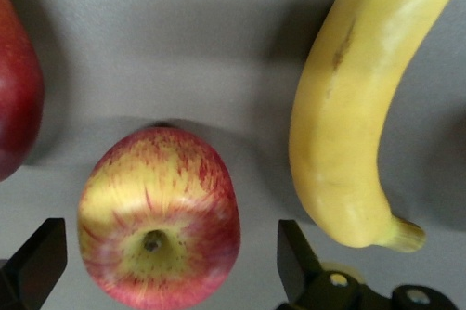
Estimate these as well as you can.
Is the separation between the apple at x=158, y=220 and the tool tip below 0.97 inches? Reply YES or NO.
NO

